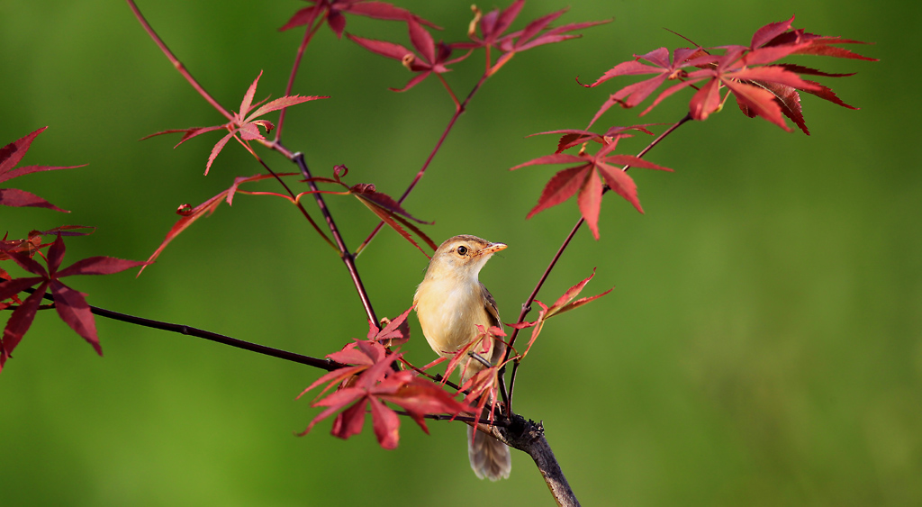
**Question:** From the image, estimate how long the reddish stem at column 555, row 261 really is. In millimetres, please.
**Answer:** 168 millimetres

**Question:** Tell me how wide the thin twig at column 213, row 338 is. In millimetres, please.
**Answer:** 3 millimetres

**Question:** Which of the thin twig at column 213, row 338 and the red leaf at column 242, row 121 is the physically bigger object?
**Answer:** The thin twig

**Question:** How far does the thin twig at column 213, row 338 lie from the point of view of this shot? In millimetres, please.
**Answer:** 437 millimetres

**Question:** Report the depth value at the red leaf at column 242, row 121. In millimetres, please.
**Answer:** 477 millimetres

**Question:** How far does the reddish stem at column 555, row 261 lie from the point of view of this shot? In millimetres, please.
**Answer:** 466 millimetres

